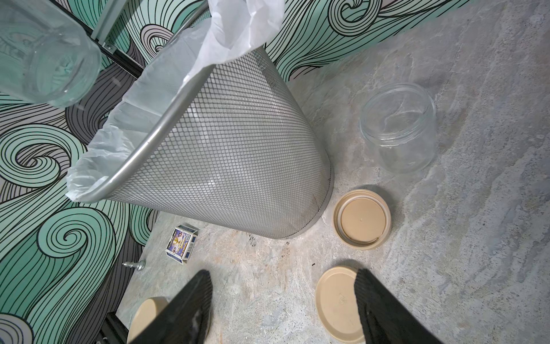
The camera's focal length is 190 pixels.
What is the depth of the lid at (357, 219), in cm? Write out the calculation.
True size ≈ 8.1 cm
Opposite edges: (333, 219), (390, 219)
Size in the image = 390 − 333 = 57 px
Distance from the camera = focal length × true size / size in the image = 190 × 8.1 / 57 = 27.0 cm
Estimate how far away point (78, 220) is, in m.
0.596
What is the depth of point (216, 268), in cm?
42.6
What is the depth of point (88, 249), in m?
0.611
